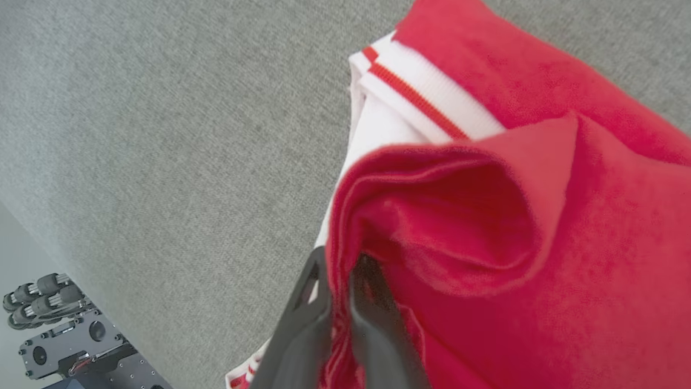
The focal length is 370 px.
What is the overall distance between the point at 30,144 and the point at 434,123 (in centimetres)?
20.4

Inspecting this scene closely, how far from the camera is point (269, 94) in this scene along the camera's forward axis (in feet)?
0.450

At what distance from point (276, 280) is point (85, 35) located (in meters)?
0.141

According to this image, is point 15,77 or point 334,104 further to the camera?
point 15,77

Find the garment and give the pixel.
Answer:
(583, 249)

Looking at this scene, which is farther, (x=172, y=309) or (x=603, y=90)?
(x=172, y=309)

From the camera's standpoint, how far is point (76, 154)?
6.81 inches

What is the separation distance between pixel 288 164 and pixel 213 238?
0.045 metres

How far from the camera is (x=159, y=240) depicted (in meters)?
0.159

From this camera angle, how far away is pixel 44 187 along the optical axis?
18.5 cm

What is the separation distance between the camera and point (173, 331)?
16.4cm

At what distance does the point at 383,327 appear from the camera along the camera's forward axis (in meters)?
0.072

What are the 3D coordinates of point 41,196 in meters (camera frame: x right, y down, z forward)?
(-0.157, 0.001, 0.186)

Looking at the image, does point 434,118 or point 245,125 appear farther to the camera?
point 245,125

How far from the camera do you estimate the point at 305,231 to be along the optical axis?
0.438 ft

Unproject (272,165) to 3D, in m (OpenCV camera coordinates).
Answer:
(-0.027, -0.011, 0.137)

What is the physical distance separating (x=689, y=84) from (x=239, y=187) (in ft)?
0.495

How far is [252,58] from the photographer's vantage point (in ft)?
0.456
